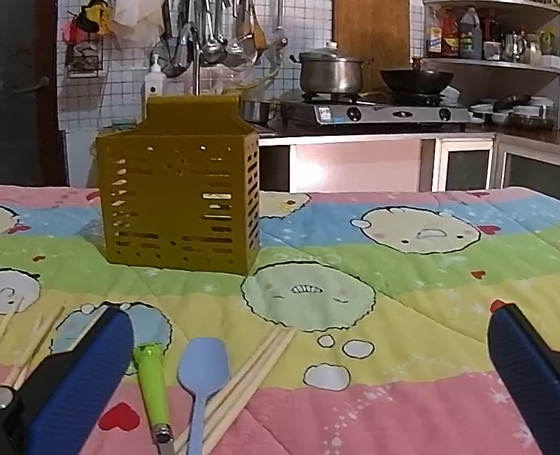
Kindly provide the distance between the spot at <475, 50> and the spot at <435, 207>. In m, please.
approx 1.74 m
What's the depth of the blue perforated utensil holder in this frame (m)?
No blue perforated utensil holder in view, so I can't say.
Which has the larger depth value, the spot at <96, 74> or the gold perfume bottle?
I don't see a gold perfume bottle.
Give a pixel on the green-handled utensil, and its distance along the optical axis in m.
<151, 380>, 0.24 m
